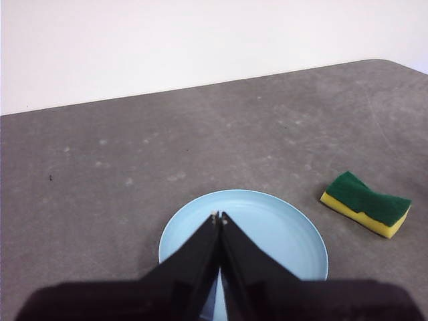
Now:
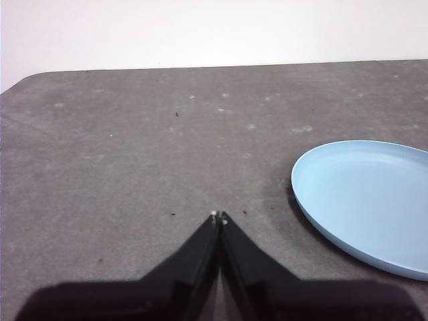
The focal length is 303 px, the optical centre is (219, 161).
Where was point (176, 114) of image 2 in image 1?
[50, 178]
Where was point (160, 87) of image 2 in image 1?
[30, 141]
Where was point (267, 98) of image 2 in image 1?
[145, 141]
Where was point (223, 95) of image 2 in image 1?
[101, 142]
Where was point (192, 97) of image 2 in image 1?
[67, 150]
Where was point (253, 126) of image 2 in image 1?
[131, 181]
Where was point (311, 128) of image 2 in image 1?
[184, 174]
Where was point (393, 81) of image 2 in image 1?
[256, 104]
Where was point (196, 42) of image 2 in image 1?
[65, 81]
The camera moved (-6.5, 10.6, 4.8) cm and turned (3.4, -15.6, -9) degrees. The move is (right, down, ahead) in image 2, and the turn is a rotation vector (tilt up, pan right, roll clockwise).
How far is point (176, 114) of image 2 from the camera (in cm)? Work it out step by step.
Same point in image 1: (50, 178)
Lens distortion: small
Without the rotation = (50, 178) rotated by (-3.4, 15.6, 9) degrees = (144, 176)
Disparity in y = 176 − 114 = 62 px
Pixels from centre = 176 − 161 = 15 px
Depth = (focal length × move down − pixels from centre × move ahead) ÷ disparity = (303 × 10.6 − 15 × 4.8) ÷ 62 = (3211.8 − 72) ÷ 62 = 3139.8 ÷ 62 = 50.6 cm
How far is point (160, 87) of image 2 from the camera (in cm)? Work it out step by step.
Same point in image 1: (30, 141)
Lens distortion: small
Without the rotation = (30, 141) rotated by (-3.4, 15.6, 9) degrees = (134, 140)
Disparity in y = 140 − 87 = 53 px
Pixels from centre = 140 − 161 = -21 px
Depth = (focal length × move down − pixels from centre × move ahead) ÷ disparity = (303 × 10.6 − (-21) × 4.8) ÷ 53 = (3211.8 − (-100.8)) ÷ 53 = 3312.6 ÷ 53 = 62.5 cm
